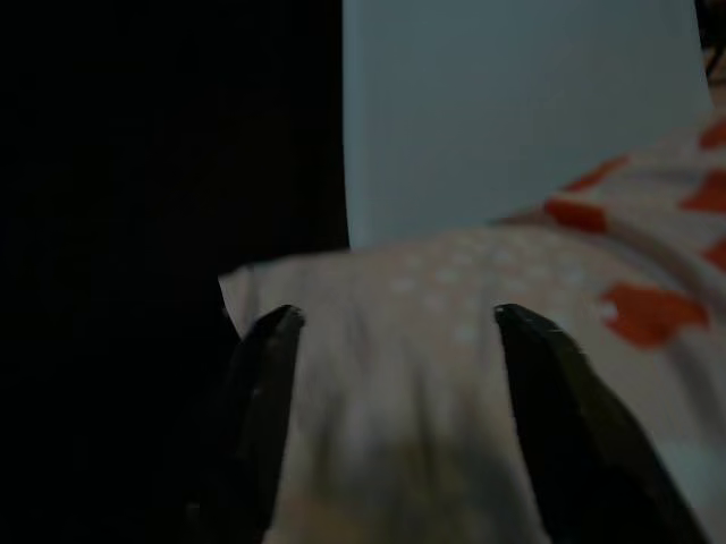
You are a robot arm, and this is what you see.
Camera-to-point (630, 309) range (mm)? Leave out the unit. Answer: 188
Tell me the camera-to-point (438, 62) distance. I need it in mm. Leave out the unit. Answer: 397
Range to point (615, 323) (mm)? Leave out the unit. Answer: 183
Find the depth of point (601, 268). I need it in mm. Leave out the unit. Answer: 215
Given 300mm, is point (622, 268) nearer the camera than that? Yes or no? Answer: Yes
